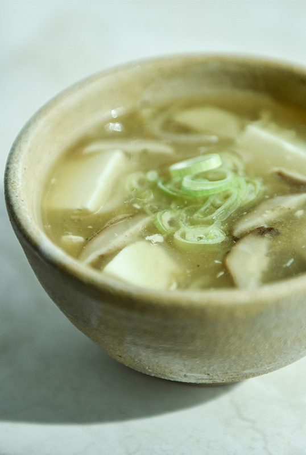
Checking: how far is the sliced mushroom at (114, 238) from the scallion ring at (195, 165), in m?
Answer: Roughly 0.040 m.
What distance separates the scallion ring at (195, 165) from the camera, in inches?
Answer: Roughly 10.5 in.
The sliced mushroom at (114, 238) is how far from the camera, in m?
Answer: Roughly 0.244 m.
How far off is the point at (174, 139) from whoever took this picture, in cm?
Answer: Roughly 28.7 cm.
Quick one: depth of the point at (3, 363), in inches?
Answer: Roughly 10.2 in.
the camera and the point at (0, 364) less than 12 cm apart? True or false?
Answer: False.
